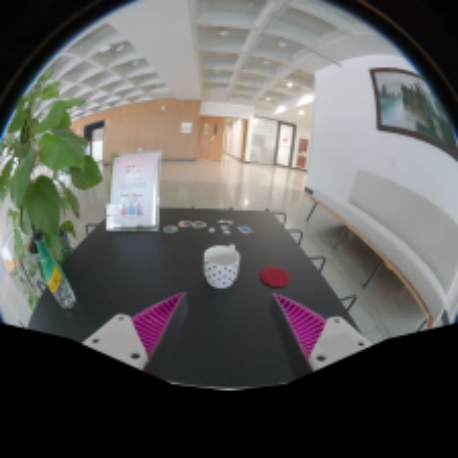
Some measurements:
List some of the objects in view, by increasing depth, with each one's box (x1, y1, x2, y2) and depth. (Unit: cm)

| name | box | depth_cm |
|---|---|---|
| white polka dot mug | [204, 245, 241, 288] | 49.9 |
| red round coaster | [260, 266, 290, 288] | 50.3 |
| acrylic sign holder | [106, 151, 162, 231] | 64.7 |

